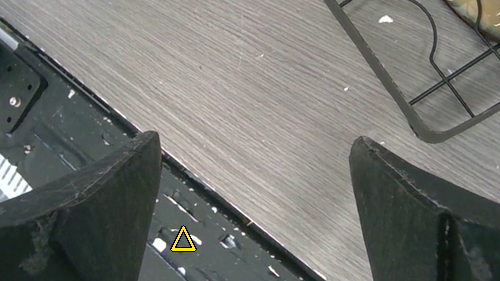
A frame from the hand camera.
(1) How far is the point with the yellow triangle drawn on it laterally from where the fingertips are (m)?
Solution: Left: 0.063m
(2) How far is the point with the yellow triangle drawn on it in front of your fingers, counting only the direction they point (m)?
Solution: 0.037m
